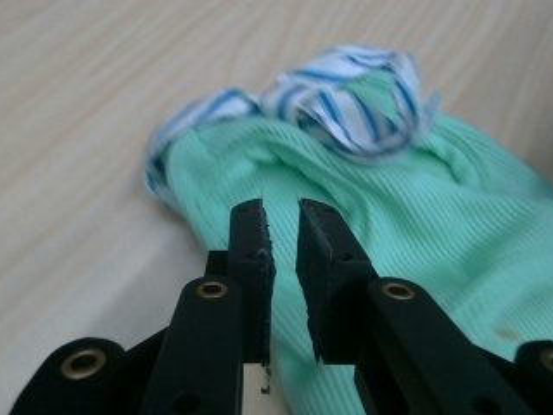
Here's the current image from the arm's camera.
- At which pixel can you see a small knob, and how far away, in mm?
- I'd need a view that shows the small knob, and this one doesn't.
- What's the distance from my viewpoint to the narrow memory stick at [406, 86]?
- This image doesn't seem to have a narrow memory stick in it.
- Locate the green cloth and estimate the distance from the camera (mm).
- [443, 227], 162 mm
